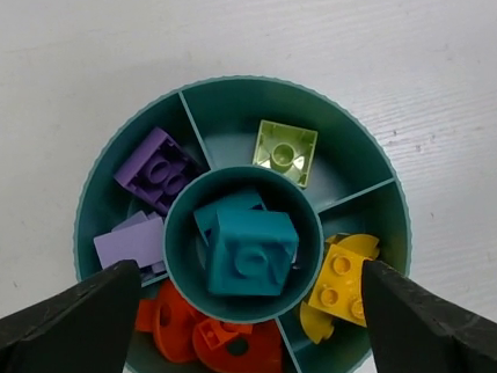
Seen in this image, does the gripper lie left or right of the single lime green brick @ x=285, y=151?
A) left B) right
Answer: A)
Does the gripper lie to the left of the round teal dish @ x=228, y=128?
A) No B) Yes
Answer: A)
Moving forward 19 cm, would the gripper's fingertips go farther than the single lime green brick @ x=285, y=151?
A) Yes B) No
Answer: A)
